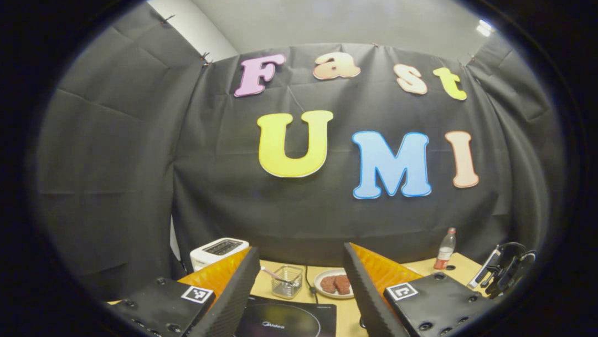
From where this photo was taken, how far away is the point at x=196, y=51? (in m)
0.967 metres, roughly.
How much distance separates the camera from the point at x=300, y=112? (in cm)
79.5 centimetres.
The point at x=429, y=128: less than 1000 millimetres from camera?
Yes.
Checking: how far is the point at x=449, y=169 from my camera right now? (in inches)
Maybe 24.4 inches.
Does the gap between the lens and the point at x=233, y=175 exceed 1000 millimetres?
No.
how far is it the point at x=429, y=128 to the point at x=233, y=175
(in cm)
Looks like 96.9 centimetres.
